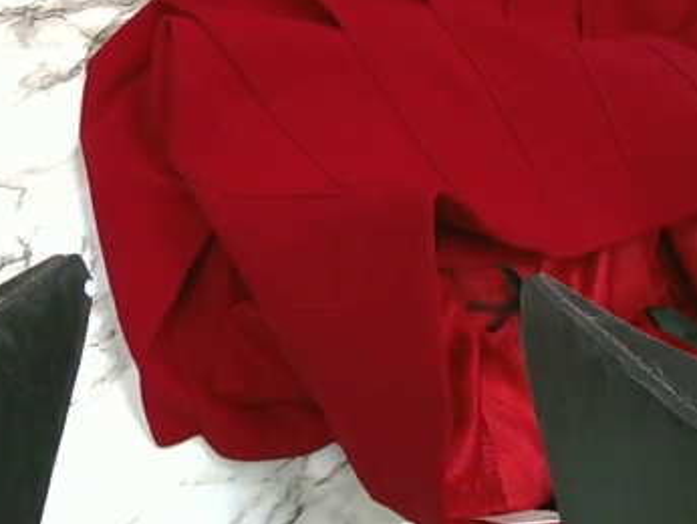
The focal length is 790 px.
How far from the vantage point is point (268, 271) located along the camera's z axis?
0.956ft

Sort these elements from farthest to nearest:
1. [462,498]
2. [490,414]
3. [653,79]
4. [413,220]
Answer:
[653,79] → [490,414] → [462,498] → [413,220]

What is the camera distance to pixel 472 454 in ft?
1.010

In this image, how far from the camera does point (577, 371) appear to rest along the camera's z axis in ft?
0.385

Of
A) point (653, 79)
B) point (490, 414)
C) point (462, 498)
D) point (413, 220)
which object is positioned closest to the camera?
point (413, 220)

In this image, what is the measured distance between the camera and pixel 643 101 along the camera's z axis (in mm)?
346

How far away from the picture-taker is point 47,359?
0.133 meters

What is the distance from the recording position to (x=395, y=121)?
33.7 centimetres

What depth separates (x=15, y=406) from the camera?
4.72 inches

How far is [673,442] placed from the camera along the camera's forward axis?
0.278 feet

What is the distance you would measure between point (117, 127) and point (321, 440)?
16.3 centimetres

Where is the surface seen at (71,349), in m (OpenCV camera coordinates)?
(-0.051, 0.016, 0.144)

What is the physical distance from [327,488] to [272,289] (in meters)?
0.107

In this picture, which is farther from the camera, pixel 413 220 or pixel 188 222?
pixel 188 222

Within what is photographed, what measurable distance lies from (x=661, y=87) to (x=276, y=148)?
17.3cm

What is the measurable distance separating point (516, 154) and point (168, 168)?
0.151 metres

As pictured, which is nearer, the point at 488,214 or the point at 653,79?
the point at 488,214

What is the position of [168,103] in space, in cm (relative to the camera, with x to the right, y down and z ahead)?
(-7.7, -6.8, 33.3)

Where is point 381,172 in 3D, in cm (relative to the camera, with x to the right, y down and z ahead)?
(1.4, -3.8, 33.1)

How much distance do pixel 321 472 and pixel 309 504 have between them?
14 mm

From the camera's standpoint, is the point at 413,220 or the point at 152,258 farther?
the point at 152,258

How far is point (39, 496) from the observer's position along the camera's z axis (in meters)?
0.131

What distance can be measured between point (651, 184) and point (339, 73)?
0.468 ft
